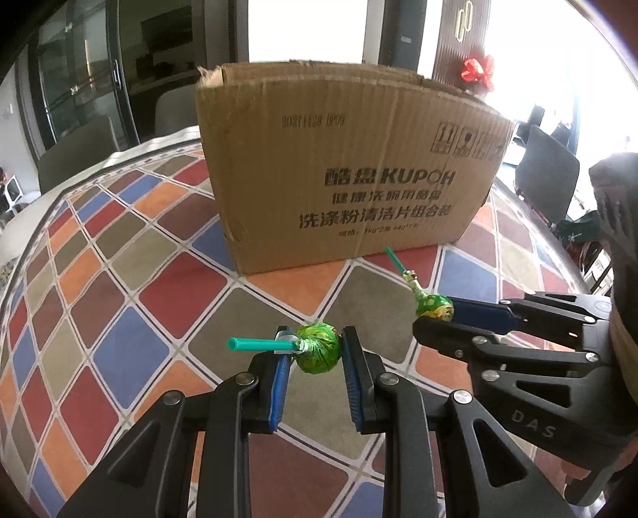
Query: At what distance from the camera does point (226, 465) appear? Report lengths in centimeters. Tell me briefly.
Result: Point (226, 465) appears at a camera distance of 4.2 cm.
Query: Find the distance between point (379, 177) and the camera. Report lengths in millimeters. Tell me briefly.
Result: From where the picture was taken, point (379, 177) is about 145 mm away.
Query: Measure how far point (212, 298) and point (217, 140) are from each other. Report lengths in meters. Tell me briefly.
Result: A string stretched from point (212, 298) to point (217, 140) would measure 0.125 m.
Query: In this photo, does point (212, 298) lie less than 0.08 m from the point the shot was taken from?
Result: no
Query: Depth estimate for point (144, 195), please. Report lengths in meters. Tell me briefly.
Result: Relative to the camera, point (144, 195) sits at a depth of 0.279 m.
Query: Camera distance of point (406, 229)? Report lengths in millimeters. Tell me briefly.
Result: In camera coordinates, point (406, 229) has a depth of 196 mm.
